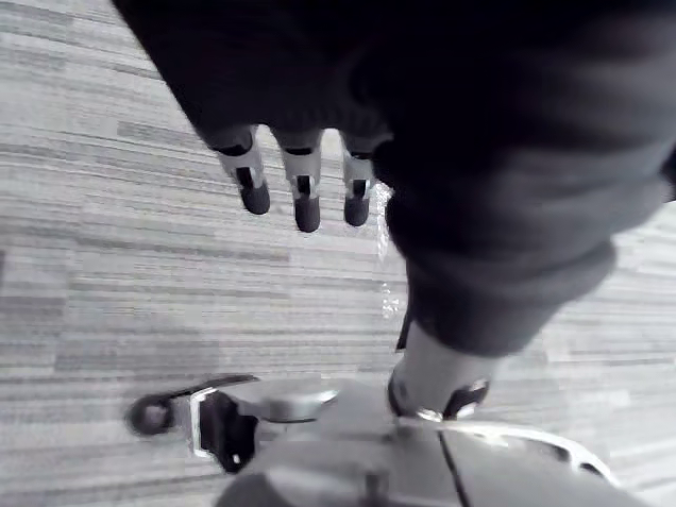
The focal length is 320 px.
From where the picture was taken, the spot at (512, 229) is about 62 millimeters away.
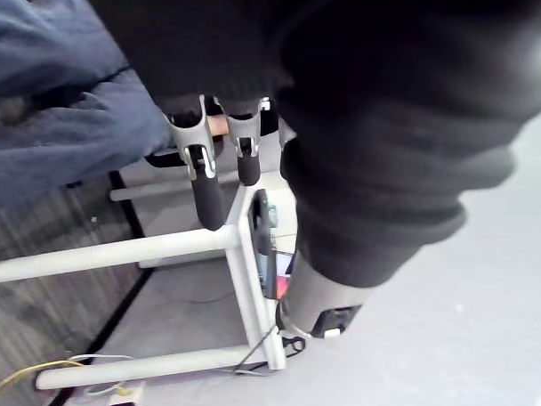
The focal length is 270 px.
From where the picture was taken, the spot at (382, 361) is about 723 millimeters away.
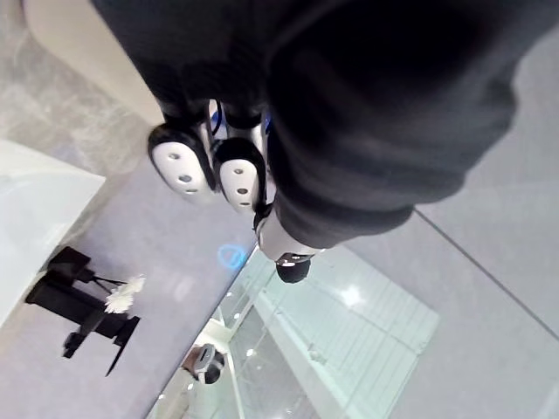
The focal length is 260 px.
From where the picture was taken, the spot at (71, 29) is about 196 millimeters away.
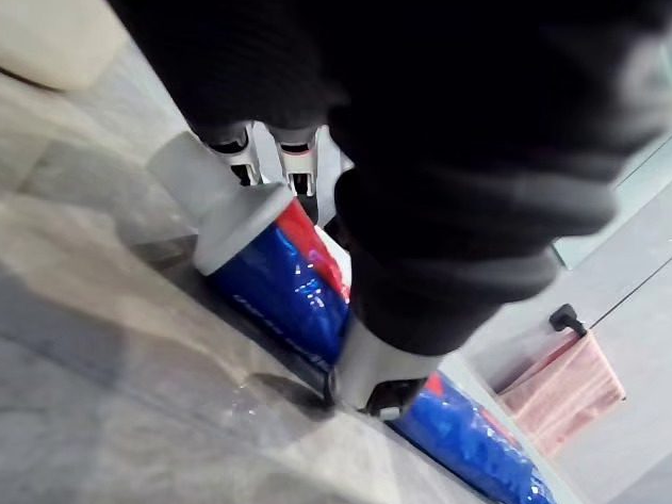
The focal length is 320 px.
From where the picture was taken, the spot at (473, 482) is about 151 millimeters away.
